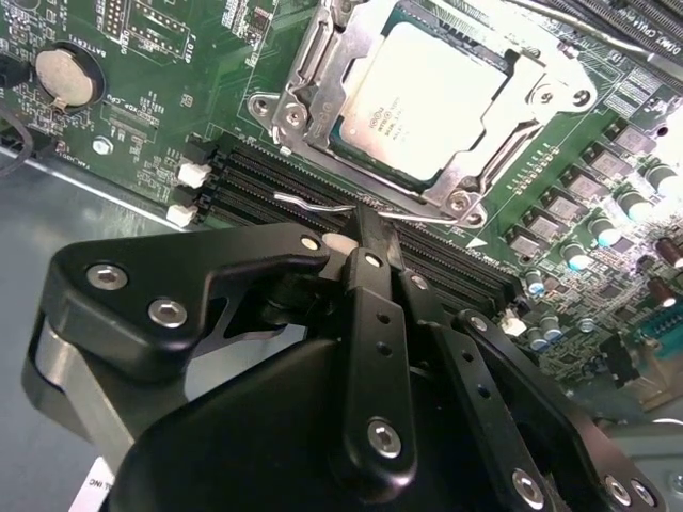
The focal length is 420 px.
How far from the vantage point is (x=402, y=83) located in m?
0.137

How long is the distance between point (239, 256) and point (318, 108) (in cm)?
7.6

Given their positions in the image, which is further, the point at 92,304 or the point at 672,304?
the point at 672,304

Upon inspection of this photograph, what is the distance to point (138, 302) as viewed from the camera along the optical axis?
0.069 metres

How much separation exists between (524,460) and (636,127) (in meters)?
0.127

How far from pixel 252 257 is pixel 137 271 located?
26mm

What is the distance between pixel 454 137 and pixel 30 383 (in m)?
0.136

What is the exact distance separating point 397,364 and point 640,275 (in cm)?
16.0

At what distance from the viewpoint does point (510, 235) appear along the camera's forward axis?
0.573ft

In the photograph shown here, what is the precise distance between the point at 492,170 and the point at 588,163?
0.033 meters

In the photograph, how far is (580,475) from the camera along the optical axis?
81 mm

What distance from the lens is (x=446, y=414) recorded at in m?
0.082

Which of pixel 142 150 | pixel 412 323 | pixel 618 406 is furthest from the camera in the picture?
pixel 618 406

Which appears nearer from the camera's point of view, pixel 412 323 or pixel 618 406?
pixel 412 323

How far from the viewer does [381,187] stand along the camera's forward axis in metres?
0.168

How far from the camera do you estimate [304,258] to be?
105 mm

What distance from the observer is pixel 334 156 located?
0.158 m

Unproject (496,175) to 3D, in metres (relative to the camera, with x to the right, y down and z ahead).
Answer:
(0.058, -0.029, 0.157)

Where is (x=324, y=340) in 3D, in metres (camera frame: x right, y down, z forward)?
(-0.003, 0.018, 0.087)

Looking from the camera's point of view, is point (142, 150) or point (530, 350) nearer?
point (142, 150)

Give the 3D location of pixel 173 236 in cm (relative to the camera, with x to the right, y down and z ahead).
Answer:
(-3.5, -0.4, 8.7)

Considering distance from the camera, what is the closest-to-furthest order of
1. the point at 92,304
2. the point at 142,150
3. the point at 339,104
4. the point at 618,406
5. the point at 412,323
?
1. the point at 92,304
2. the point at 412,323
3. the point at 339,104
4. the point at 142,150
5. the point at 618,406

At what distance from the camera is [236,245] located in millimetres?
95
